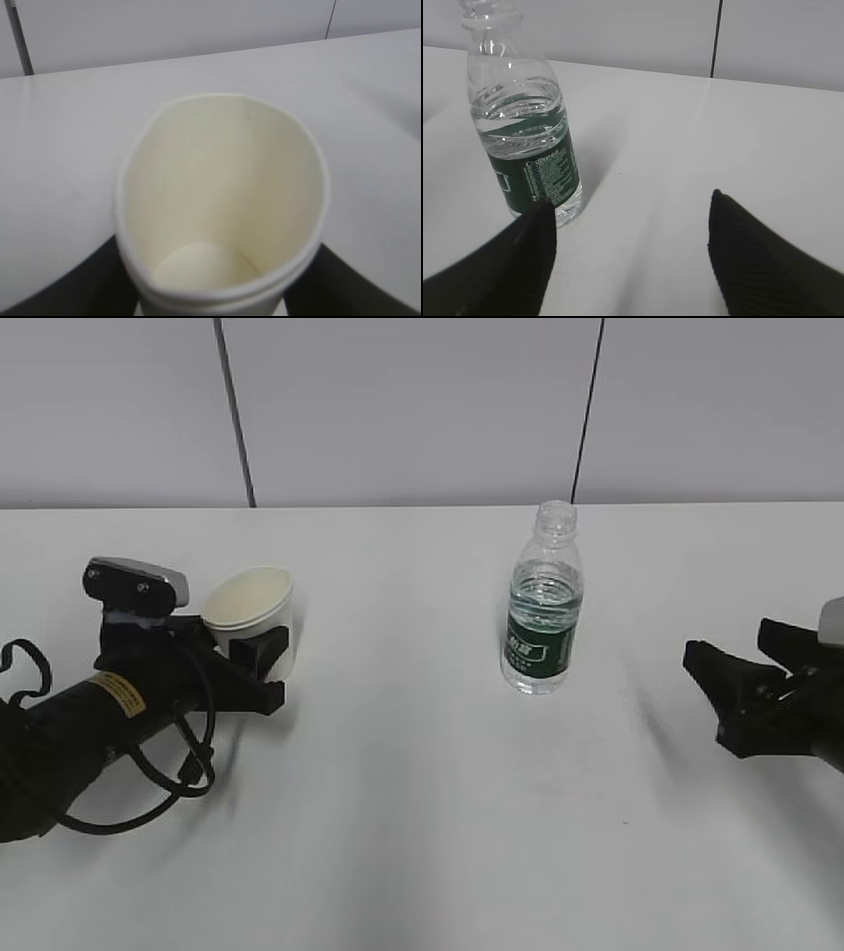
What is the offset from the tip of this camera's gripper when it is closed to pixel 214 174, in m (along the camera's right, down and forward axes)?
(-0.001, -0.020, 0.017)

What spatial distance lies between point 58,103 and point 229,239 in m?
0.195

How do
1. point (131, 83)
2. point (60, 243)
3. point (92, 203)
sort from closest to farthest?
point (60, 243), point (92, 203), point (131, 83)

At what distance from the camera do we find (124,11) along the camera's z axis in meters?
0.331

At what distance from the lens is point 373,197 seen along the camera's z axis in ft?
0.669

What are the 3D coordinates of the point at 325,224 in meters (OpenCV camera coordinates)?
(0.063, 0.043, 0.180)

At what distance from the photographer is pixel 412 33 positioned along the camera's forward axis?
511 mm

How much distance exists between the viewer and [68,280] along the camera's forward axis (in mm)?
78

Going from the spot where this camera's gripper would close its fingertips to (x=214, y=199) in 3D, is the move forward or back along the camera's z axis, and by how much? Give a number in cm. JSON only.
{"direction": "forward", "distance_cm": 2.6}

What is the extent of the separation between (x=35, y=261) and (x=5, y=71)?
0.230 metres

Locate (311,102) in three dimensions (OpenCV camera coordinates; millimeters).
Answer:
(93, -41, 301)

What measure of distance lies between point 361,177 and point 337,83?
153mm

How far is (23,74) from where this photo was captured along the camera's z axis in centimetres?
31.7

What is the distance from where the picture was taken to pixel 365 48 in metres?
0.434

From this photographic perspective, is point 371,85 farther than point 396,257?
Yes

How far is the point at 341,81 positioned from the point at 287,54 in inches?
3.34

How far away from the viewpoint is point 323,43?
44.3 centimetres

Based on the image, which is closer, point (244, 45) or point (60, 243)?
point (60, 243)

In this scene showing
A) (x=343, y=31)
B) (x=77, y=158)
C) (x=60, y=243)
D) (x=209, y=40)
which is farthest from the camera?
(x=343, y=31)

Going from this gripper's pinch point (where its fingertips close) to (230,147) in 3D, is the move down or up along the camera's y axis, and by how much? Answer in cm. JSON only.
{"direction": "up", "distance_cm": 3.2}

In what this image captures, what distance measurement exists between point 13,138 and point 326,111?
0.823 feet

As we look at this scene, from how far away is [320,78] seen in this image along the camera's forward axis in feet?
1.136

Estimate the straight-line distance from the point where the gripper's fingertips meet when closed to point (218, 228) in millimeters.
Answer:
40

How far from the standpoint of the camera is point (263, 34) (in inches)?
16.77

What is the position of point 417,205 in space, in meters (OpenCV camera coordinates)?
(0.127, 0.036, 0.201)

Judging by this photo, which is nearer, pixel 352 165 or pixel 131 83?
pixel 352 165

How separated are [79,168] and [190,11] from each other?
0.765 feet
